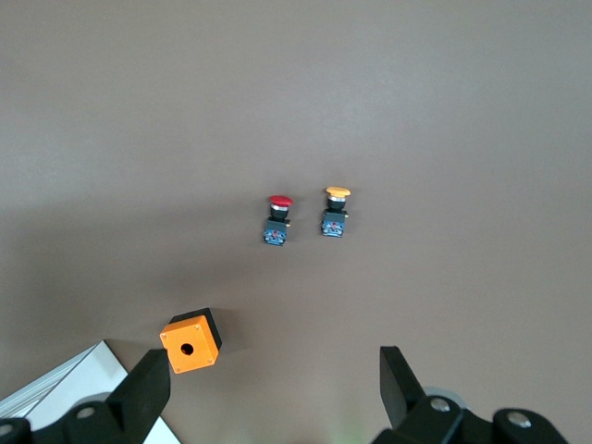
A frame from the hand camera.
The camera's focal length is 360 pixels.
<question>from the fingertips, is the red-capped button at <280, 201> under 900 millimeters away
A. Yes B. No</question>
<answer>A</answer>
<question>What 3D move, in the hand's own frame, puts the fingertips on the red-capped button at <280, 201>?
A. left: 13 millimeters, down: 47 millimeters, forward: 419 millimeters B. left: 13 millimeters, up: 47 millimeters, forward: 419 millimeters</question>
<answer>B</answer>
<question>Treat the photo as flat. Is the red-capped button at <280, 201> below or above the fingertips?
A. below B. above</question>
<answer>B</answer>
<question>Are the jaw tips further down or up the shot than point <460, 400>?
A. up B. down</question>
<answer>A</answer>
